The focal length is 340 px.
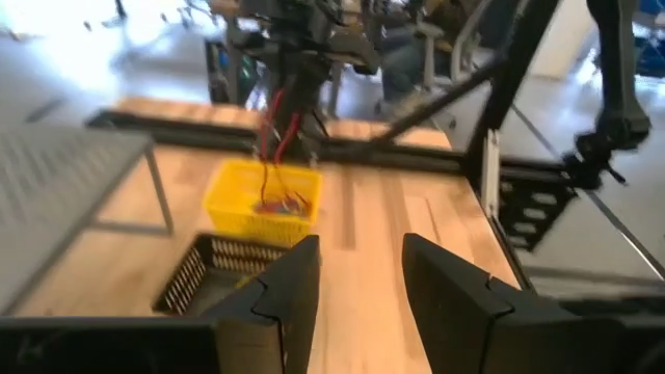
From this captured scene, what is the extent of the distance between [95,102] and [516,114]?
3.504 metres

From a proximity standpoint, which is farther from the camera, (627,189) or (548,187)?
(627,189)

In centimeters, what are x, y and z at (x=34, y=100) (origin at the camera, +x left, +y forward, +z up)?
(207.6, 230.6, 62.4)

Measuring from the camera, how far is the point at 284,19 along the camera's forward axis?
0.347m

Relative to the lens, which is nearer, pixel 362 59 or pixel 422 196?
pixel 362 59

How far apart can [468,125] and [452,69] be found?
0.548 meters

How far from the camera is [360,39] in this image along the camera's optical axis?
1.080 feet

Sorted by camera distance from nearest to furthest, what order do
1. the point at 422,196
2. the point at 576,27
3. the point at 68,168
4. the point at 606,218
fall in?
the point at 68,168 < the point at 422,196 < the point at 606,218 < the point at 576,27

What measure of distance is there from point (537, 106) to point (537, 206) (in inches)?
125.05

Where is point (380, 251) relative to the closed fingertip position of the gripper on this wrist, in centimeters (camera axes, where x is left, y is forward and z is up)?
(-5.8, 38.5, -7.1)

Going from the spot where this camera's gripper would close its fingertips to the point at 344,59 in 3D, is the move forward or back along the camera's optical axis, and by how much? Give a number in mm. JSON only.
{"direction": "forward", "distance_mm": 237}

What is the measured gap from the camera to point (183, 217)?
500mm

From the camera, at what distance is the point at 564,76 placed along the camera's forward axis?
3883 millimetres

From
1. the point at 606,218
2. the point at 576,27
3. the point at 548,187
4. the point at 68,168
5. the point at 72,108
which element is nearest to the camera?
the point at 68,168

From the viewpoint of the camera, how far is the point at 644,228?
6.702ft

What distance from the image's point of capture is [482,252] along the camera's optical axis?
51.5cm

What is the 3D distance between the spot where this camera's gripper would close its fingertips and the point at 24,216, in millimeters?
306

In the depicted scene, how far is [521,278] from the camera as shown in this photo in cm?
48.3

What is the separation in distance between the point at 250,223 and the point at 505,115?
46.4 cm

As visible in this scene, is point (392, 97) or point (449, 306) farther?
point (392, 97)

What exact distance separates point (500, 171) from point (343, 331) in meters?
0.466

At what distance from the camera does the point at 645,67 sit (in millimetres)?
3424

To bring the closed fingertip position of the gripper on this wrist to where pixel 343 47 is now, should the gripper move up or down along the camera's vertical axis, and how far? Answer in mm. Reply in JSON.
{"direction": "up", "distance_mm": 161}

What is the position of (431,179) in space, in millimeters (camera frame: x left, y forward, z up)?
(-190, 658, 22)

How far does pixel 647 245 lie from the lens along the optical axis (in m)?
1.912

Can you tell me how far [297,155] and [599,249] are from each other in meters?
1.989

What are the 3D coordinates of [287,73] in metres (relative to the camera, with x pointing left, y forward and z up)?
(0.053, 0.375, 0.131)
